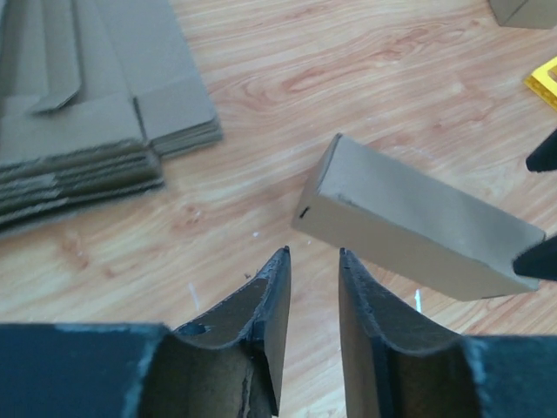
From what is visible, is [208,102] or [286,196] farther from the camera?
[286,196]

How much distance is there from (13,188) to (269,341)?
223 mm

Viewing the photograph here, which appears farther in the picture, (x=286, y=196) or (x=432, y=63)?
(x=432, y=63)

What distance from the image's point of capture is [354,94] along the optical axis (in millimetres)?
394

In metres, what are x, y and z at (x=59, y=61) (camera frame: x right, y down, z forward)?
(-0.173, -0.118, 0.319)

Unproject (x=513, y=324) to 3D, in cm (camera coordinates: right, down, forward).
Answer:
(22.9, 11.2, 34.1)

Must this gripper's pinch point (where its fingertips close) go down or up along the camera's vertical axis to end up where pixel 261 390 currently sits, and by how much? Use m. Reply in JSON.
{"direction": "down", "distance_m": 0.017}

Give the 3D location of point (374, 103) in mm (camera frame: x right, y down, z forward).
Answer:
(103, -113, 395)

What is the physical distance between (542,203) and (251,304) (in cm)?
42.8

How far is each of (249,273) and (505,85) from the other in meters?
0.388

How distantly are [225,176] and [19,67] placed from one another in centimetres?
17.8

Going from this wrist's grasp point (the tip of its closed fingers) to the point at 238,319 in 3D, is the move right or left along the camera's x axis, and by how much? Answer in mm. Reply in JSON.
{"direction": "left", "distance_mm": 23}

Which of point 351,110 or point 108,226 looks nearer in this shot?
point 108,226

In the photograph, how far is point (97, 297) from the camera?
0.294 m

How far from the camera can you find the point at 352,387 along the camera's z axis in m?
0.103

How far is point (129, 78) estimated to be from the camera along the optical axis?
0.333 meters

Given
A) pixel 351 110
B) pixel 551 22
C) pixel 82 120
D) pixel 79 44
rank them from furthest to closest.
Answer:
pixel 551 22, pixel 351 110, pixel 79 44, pixel 82 120

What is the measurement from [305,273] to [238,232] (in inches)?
2.63

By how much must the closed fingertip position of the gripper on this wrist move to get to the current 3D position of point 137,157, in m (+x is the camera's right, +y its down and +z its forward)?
(-0.107, -0.053, 0.111)

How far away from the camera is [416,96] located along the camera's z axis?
1.339 ft

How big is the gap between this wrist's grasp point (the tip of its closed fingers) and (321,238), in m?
0.181

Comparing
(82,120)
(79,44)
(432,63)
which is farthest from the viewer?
(432,63)

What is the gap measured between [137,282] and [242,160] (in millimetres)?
134

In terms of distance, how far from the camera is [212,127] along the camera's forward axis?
0.313 meters

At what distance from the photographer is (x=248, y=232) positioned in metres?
0.328

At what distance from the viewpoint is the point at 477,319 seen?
1.103 ft

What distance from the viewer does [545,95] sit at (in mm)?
439
